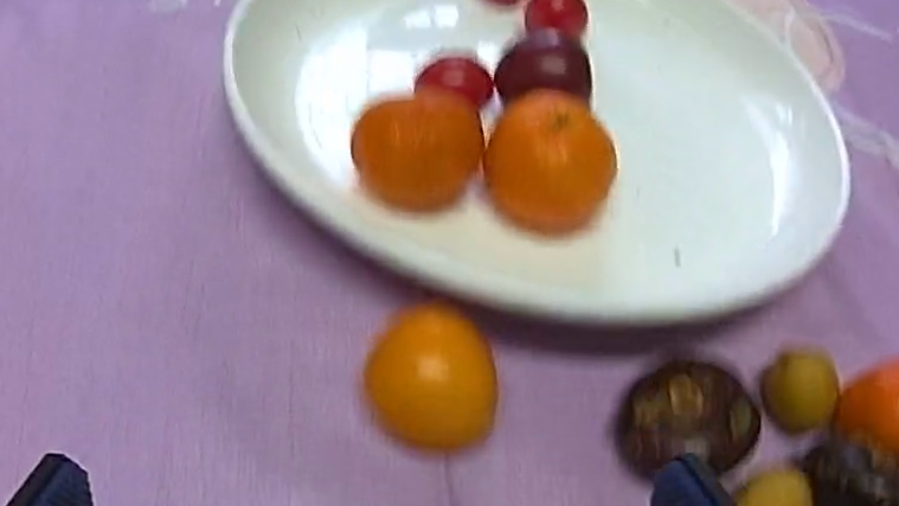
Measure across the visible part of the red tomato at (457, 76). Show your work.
Actual size: about 2.8 cm
Edge pixels: (422, 67), (494, 87)
Apparent size = sqrt((494 - 422)^2 + (87 - 67)^2) = 75 px
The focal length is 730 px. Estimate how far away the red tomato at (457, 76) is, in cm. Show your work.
Distance from the camera = focal length * actual size / apparent size = 730 * 2.8 / 75 = 27.3 cm
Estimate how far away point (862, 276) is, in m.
0.25
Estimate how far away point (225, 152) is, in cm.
27.0
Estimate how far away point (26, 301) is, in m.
0.22
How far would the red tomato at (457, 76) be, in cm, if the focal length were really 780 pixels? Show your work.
Distance from the camera = focal length * actual size / apparent size = 780 * 2.8 / 75 = 29.1 cm
